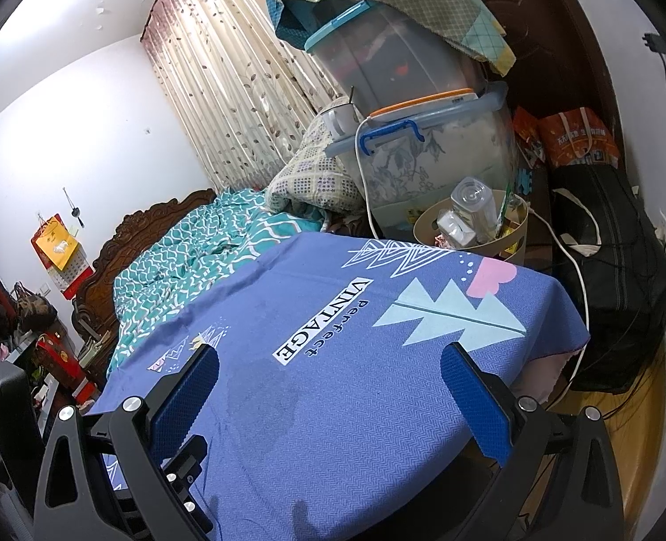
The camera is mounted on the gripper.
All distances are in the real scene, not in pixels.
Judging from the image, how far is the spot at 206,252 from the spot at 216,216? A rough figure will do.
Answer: It's about 31 inches.
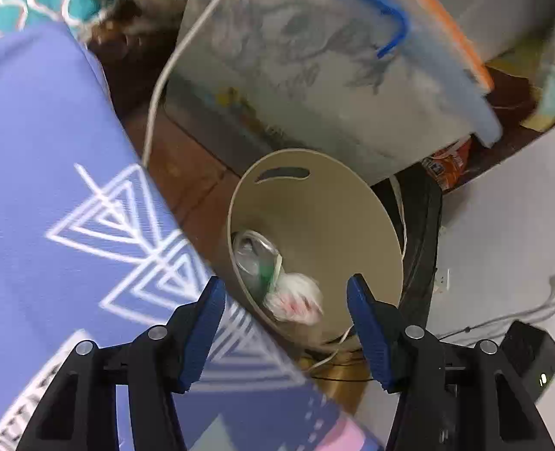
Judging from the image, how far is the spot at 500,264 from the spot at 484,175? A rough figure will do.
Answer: It's about 18 inches.
